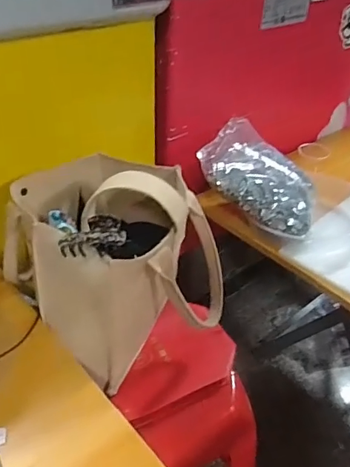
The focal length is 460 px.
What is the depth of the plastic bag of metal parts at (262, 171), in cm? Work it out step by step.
Endpoints: (210, 141), (308, 232)
True size ≈ 23.1 cm
Apparent size = √((308 - 210)² + (232 - 141)²) = 134 px
Depth = focal length · true size / apparent size = 460 · 23.1 / 134 = 79.3 cm
